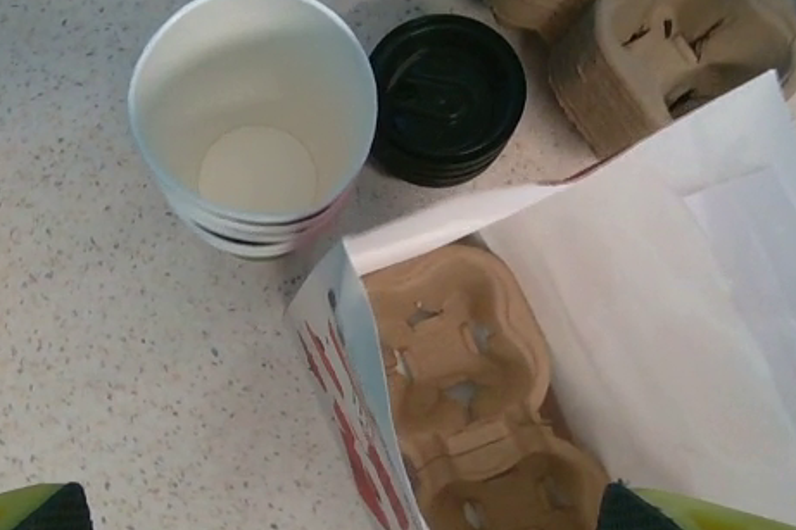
**Question for the scene: gripper goes 47 cm ahead in its facing direction — is the cup seen at x=252, y=94 still beyond it? (yes/no)**
No

**left/right + up/down from the tool axis to the cup seen at x=252, y=94
Reply in plain English.**
Approximately 4.2 cm left and 0.9 cm up.

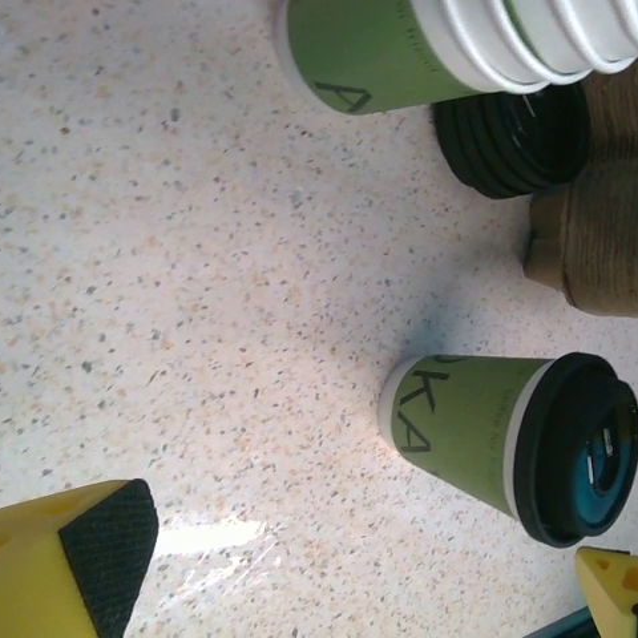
**Question for the scene: gripper goes 4 cm ahead in its facing direction — is the black lid seen at x=578, y=437 still beyond it? (yes/no)**
Yes

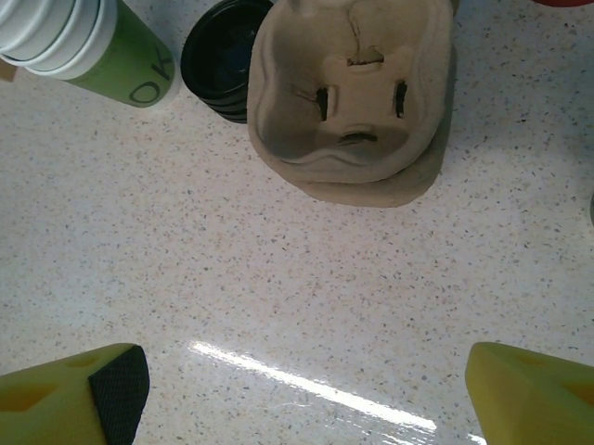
**Question for the scene: gripper goes 37 cm ahead in its facing direction — is the black lid still beyond it? (yes/no)**
No

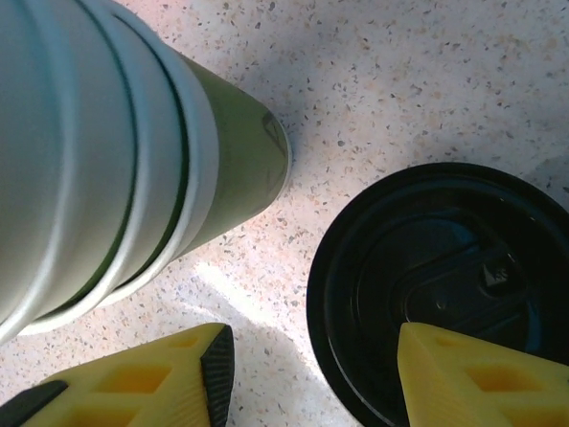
**Question for the scene: gripper goes 8 cm ahead in its facing direction — is the black lid still beyond it? (yes/no)**
No

